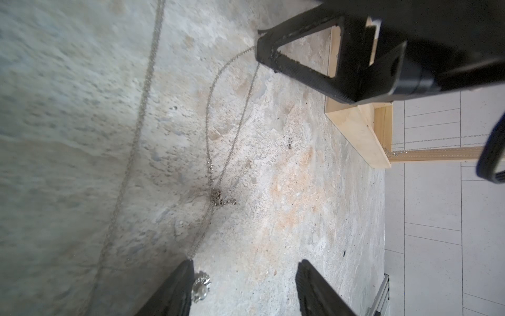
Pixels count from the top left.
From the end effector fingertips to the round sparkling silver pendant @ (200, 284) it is 3.1 cm.
